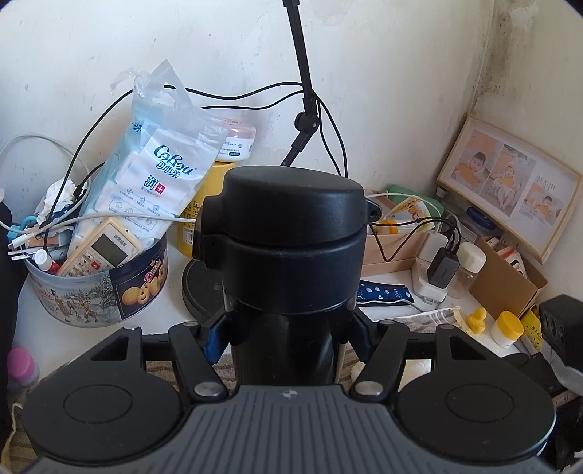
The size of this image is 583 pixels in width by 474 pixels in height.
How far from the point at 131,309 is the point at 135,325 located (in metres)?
0.020

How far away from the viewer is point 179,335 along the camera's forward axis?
91 millimetres

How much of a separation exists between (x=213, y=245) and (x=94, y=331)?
0.917 feet

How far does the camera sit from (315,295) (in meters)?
0.089

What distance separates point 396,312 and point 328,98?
1.277 feet

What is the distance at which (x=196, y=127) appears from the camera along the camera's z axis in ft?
0.768

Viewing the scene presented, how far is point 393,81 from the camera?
0.459 m

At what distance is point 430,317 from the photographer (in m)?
0.408

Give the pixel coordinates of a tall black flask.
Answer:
(288, 255)

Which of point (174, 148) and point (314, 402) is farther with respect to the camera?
point (174, 148)

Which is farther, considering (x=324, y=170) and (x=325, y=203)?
(x=324, y=170)

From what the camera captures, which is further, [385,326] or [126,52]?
[126,52]

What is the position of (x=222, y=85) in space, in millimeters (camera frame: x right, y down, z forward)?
(-104, -245, 367)

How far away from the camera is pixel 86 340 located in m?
0.237

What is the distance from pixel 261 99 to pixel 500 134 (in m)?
0.580

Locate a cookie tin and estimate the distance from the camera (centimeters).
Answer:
(98,288), 23.5 centimeters

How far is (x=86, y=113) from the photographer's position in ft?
0.981

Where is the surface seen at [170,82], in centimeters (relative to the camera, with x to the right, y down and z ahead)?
(-11.3, -15.4, 21.0)

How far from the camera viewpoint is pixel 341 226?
0.084 metres
